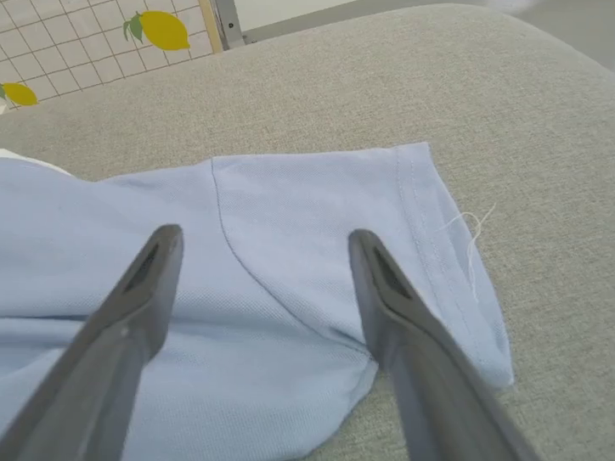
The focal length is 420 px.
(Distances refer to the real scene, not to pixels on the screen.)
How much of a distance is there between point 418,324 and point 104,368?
58 millimetres

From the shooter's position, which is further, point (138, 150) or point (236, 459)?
point (138, 150)

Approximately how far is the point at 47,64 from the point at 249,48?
2.067 ft

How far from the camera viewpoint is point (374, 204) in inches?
8.99

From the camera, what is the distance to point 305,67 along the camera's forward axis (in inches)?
13.30

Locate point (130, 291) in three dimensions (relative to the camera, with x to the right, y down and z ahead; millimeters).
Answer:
(-37, 13, 85)

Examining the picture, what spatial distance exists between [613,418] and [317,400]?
0.11 m

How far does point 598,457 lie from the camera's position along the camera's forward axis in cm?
17.0

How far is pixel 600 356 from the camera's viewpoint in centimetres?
19.2

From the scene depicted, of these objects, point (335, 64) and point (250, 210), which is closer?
point (250, 210)

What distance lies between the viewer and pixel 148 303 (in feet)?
0.27

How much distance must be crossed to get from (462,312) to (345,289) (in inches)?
1.97

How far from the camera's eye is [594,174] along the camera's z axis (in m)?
0.25

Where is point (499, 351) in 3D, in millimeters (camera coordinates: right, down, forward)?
(78, 49, 185)

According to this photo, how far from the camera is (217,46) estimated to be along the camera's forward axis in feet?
2.72

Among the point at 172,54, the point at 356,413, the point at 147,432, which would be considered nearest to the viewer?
the point at 147,432

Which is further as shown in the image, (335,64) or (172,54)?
(172,54)

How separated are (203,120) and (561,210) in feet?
0.75

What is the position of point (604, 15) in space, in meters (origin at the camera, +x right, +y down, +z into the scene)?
(0.689, -0.500, 1.012)

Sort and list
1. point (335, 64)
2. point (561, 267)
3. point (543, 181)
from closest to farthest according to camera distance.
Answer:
point (561, 267), point (543, 181), point (335, 64)

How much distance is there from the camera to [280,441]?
6.38 inches

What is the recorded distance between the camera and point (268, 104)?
0.30m

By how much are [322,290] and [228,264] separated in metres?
0.04
